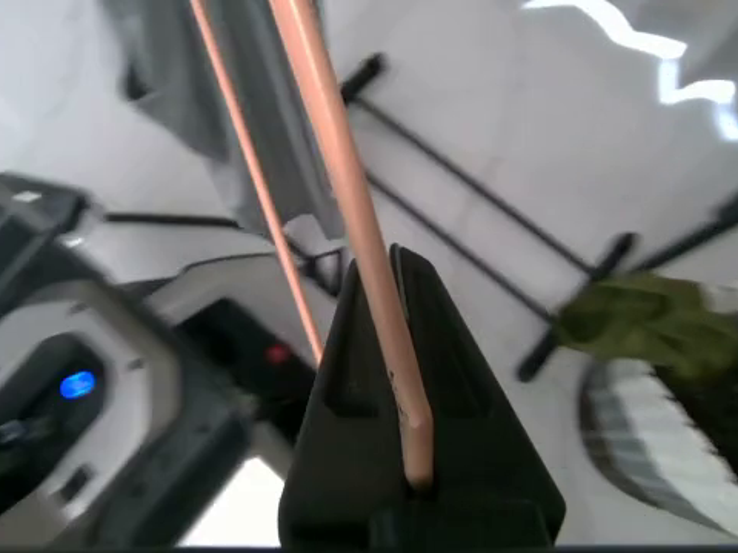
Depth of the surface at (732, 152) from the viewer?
I'd estimate 1.189 meters.

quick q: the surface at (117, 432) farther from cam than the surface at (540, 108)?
No.

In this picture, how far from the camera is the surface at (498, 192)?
Roughly 1.166 meters.

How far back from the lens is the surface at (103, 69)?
About 1.267 meters.

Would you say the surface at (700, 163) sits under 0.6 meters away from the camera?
No.

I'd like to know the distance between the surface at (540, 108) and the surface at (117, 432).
1.192 meters or so.

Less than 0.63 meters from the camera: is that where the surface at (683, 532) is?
No.

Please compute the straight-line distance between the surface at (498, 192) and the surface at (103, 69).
I get 1.063 meters.

